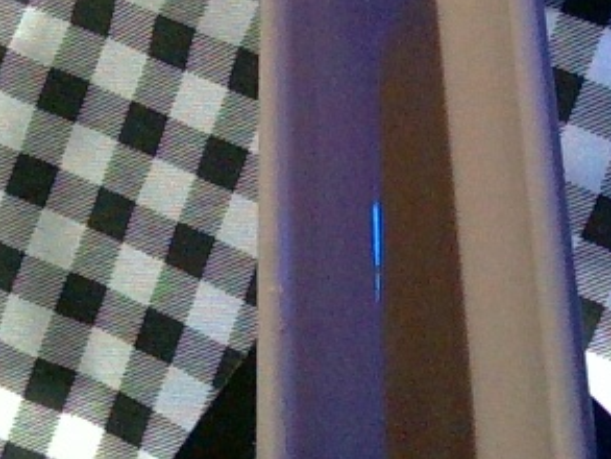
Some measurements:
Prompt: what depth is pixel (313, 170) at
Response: 8.2 centimeters

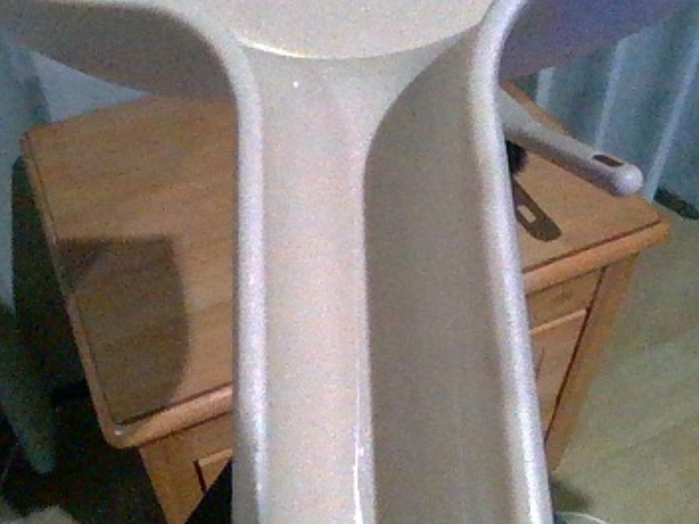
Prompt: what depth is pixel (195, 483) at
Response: 61.9 centimeters

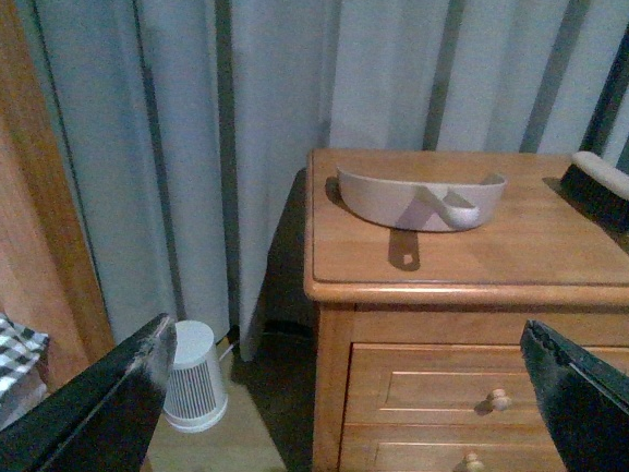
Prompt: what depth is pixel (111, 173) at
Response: 74.3 centimeters

